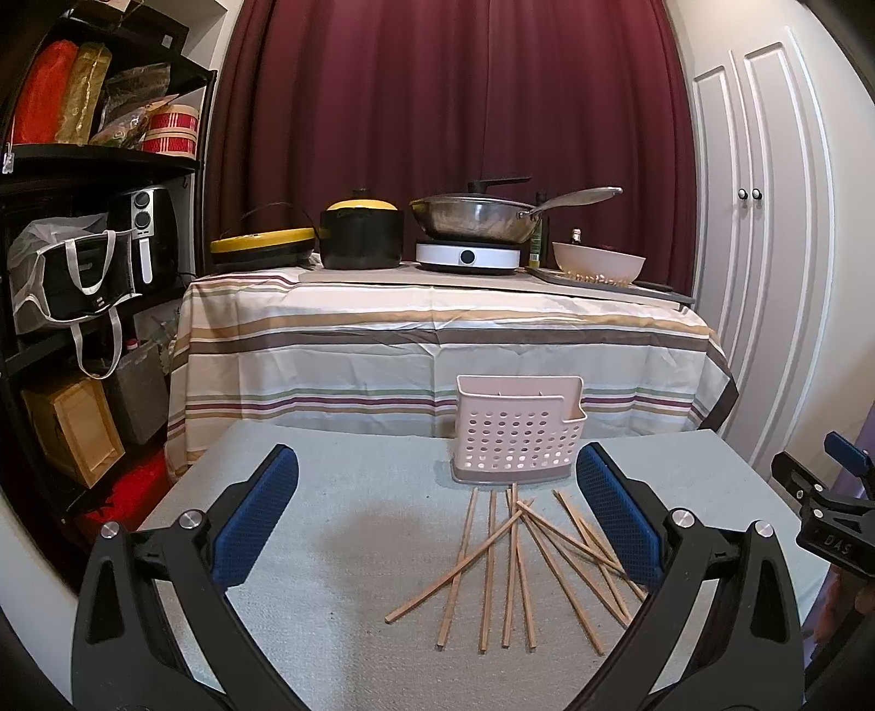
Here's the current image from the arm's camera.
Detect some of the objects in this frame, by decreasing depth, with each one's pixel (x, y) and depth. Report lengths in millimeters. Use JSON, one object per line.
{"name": "black pot", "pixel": [361, 232], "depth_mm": 722}
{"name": "white induction cooker", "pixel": [462, 257], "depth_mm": 682}
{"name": "metal frying pan", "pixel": [480, 217], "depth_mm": 652}
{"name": "striped tablecloth", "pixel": [269, 345], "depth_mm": 624}

